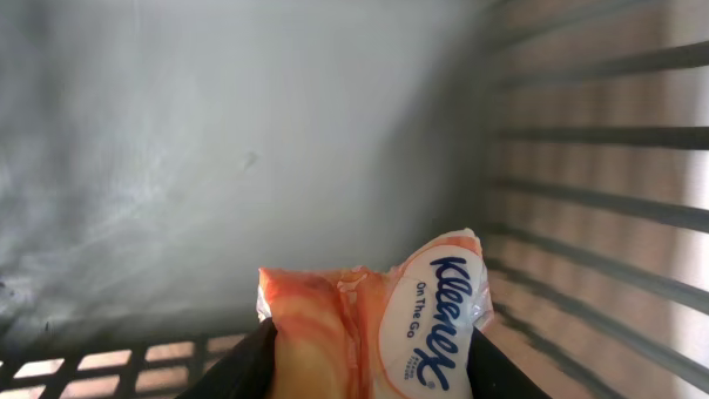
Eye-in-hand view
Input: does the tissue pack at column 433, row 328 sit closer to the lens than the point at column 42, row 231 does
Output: yes
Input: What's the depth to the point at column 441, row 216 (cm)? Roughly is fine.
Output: approximately 28cm
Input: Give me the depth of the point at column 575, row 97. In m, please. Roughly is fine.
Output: approximately 0.22m
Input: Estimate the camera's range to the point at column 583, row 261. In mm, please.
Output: approximately 213mm
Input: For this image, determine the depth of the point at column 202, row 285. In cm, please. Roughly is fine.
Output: approximately 25cm
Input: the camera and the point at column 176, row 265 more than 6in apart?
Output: yes
